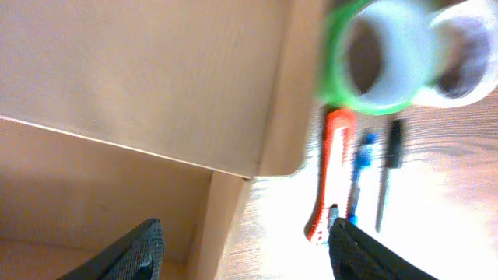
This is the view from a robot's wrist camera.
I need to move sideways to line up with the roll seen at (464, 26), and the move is 21 cm right.
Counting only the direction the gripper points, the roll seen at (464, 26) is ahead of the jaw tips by 21 cm.
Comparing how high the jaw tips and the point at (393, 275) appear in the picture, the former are higher.
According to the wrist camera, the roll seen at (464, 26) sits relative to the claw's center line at 7 cm up.
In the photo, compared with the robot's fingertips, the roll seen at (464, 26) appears higher.
